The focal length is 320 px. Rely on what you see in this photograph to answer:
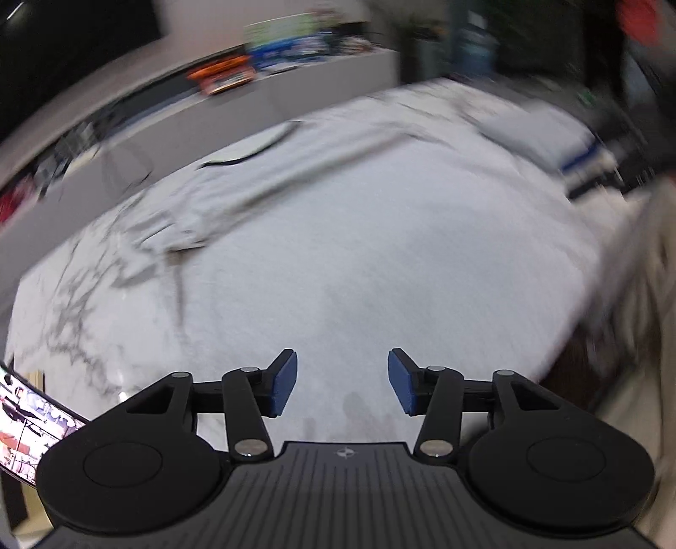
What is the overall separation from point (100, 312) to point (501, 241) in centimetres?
47.5

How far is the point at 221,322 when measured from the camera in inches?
10.92

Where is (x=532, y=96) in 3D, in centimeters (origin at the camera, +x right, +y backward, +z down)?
(132.0, -163.1, -129.5)

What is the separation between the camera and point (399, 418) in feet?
0.682

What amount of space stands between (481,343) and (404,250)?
0.389 ft

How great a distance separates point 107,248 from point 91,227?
0.125m

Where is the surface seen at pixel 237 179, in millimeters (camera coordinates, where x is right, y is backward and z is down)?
(-160, -439, -153)

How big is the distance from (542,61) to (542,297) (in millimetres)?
3230

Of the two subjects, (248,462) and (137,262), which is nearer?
(248,462)

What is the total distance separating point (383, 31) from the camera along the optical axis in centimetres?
151.1

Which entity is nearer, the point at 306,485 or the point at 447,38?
the point at 306,485

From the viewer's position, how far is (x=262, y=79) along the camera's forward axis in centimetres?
126.5

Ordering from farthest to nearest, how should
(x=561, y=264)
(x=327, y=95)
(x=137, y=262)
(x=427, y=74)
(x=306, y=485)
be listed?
(x=427, y=74), (x=327, y=95), (x=137, y=262), (x=561, y=264), (x=306, y=485)

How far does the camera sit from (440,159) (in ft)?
1.331

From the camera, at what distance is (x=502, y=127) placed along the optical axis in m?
0.425

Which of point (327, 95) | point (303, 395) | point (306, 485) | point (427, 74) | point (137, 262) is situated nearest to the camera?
point (306, 485)

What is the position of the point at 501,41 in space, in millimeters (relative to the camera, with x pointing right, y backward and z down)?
(1282, -1764, -1955)

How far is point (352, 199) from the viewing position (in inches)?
14.28

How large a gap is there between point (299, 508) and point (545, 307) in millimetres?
279

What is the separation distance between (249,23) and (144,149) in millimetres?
873

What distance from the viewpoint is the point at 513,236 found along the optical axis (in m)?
0.302

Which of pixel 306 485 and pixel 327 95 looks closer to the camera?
pixel 306 485

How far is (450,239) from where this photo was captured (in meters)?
0.308
